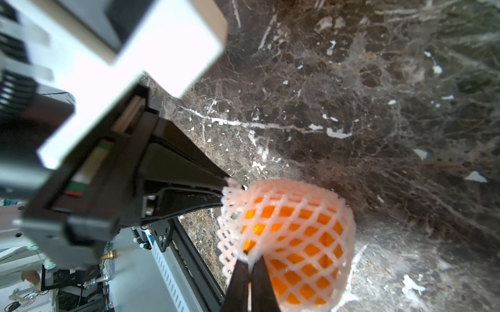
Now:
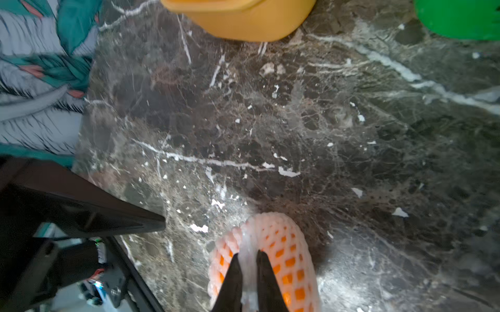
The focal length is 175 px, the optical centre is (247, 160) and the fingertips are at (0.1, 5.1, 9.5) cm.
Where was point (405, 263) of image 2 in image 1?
[474, 233]
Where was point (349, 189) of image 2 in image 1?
[410, 150]
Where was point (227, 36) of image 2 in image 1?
out of view
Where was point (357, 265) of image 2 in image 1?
[409, 232]
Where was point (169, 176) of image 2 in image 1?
[213, 140]
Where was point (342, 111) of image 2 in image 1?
[412, 63]
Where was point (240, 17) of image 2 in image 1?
out of view
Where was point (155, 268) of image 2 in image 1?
[196, 222]
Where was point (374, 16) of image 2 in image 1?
out of view
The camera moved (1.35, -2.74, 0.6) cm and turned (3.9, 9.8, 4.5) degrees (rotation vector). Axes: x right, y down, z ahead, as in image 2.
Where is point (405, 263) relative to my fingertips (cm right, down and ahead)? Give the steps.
Match in image 1: (474, 233)
Lens distortion: small
Without the rotation = (474, 233) rotated by (-3.9, -9.8, -4.5) degrees = (416, 219)
Shift in y = 219 - 263 = -44 px
Pixels from centre = 219 - 160 = 59 px
Depth = (focal length * move down - pixels from centre * move ahead) / shift = (175 * (-2.74) - 59 * 0.6) / (-44) = (-479.5 - 35.4) / (-44) = -514.9 / (-44) = 11.7 cm
Right of the camera ≈ 10.6 cm
Down from the camera ≈ 6.4 cm
Offset = (right, down, depth) - fingertips = (10.6, 6.4, 11.7) - (0.1, 5.1, 9.5) = (10.5, 1.3, 2.2) cm
Would closing now pinch that exact spot? no
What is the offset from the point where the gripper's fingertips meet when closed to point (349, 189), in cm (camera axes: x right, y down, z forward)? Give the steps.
Match in image 1: (410, 150)
Lens distortion: small, but non-square pixels can throw off triangulation
Depth by eye ≈ 14.1 cm
Right of the camera = (x - centre x) * depth / focal length = (349 - 247) * 14.1 / 175 = 8.2 cm
Down from the camera = (y - centre y) * depth / focal length = (189 - 160) * 14.1 / 175 = 2.3 cm
Offset = (right, down, depth) - fingertips = (8.2, 2.3, 14.1) - (0.1, 5.1, 9.5) = (8.1, -2.8, 4.6) cm
Would closing now pinch that exact spot? no
